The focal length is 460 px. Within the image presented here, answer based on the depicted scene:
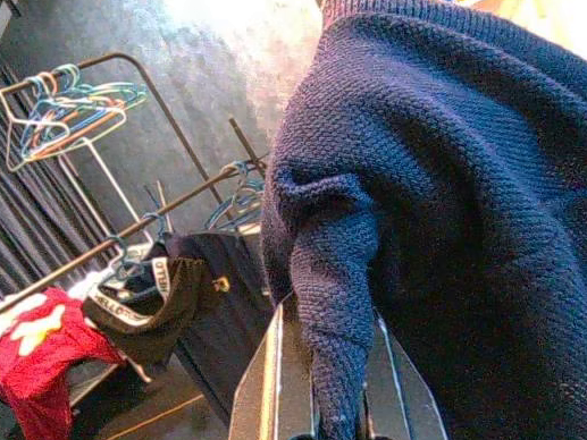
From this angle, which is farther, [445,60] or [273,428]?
[445,60]

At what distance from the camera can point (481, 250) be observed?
0.085 metres

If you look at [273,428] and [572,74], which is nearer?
[273,428]

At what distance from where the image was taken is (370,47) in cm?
9.5

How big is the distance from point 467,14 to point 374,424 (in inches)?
3.40

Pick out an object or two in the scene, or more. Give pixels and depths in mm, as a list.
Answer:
- sweater [334,286]: 76 mm

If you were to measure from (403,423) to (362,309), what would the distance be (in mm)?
18

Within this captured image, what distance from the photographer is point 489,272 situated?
0.083 metres

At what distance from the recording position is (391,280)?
0.298ft

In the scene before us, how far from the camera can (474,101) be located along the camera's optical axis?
0.092 metres

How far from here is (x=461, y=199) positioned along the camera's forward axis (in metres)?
0.082

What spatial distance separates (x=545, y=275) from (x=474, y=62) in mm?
44

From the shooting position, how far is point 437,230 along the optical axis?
84mm

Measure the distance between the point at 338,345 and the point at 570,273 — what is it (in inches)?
1.56

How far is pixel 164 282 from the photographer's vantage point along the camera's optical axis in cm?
103.4

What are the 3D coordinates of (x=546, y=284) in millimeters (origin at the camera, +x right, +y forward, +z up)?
(41, 76, -10)

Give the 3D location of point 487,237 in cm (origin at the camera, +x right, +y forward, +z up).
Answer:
(3.4, 8.1, -0.3)
